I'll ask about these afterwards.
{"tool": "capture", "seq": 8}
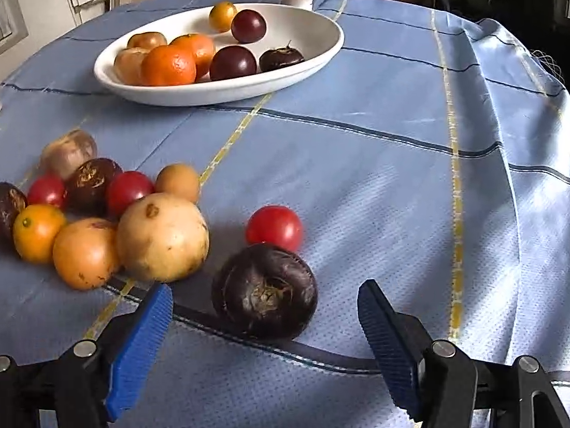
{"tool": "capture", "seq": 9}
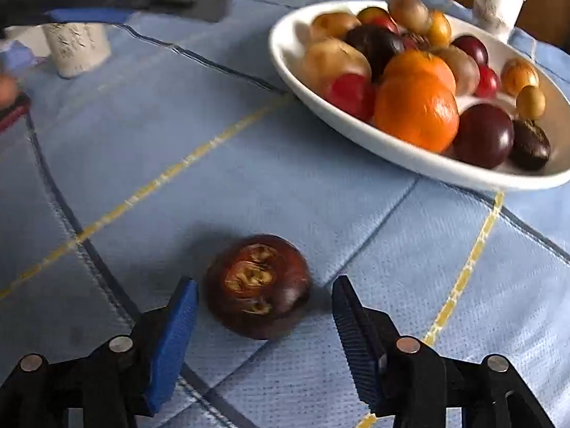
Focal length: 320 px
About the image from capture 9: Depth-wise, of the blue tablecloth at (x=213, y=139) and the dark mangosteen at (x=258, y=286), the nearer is the dark mangosteen.
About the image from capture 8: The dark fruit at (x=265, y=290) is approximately 4.1 cm in width.
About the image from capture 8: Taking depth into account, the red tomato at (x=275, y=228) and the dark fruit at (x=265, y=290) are 3.3 cm apart.
